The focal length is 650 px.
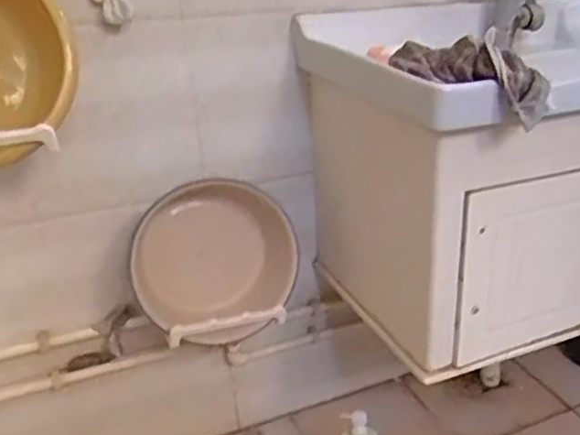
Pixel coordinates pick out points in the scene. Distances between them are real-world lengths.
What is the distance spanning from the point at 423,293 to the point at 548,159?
28.0 centimetres

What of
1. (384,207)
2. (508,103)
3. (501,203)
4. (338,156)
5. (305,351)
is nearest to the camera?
(508,103)

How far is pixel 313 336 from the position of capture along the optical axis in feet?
4.86

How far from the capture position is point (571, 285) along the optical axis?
110.2 centimetres

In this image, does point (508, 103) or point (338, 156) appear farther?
point (338, 156)

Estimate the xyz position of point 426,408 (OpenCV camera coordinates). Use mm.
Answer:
(338, 474, 1558)

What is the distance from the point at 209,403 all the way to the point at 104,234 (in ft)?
1.63

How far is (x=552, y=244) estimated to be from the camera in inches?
41.60

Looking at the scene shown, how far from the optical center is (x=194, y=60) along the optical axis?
118.9cm

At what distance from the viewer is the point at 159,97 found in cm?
118.9

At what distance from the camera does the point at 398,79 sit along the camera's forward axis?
905 millimetres

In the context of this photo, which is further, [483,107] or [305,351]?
[305,351]

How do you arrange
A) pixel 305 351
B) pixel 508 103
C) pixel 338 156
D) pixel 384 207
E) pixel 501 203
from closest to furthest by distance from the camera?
pixel 508 103 → pixel 501 203 → pixel 384 207 → pixel 338 156 → pixel 305 351

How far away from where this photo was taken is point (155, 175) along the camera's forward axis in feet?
4.02

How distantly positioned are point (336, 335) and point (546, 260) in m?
0.62

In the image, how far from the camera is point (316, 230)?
4.636 feet

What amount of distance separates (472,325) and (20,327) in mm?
796

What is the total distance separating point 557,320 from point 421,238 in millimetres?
325

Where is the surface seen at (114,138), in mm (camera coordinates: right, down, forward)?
(-292, -129, 1183)

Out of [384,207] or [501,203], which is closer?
[501,203]

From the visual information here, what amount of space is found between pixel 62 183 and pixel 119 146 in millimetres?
111

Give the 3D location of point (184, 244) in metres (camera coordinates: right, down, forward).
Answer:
(-0.196, 0.053, 1.276)

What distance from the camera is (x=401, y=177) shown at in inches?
39.46
